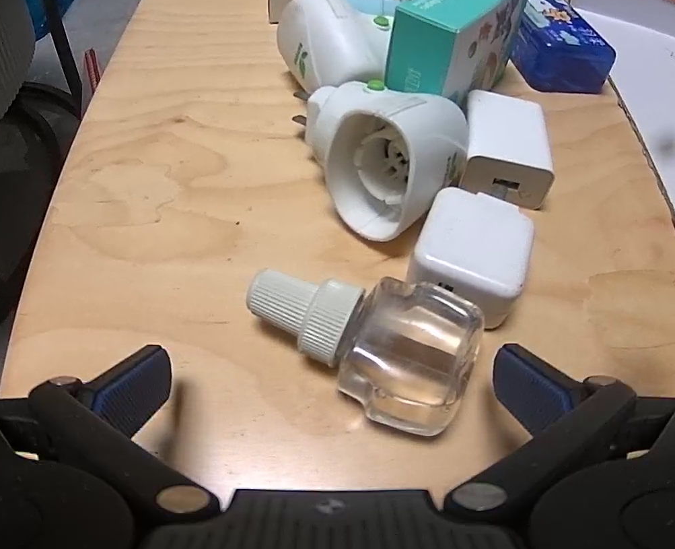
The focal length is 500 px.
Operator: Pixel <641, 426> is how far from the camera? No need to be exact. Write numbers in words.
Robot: Eighty-seven millimetres
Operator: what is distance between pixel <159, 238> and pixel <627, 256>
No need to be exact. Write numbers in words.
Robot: Two hundred eight millimetres
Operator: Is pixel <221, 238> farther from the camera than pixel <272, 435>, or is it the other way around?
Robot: Pixel <221, 238>
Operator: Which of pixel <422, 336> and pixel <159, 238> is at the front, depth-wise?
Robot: Pixel <422, 336>
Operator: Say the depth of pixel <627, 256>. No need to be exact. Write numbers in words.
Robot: Two hundred seven millimetres
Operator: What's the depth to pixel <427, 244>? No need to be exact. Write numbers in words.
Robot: One hundred seventy millimetres
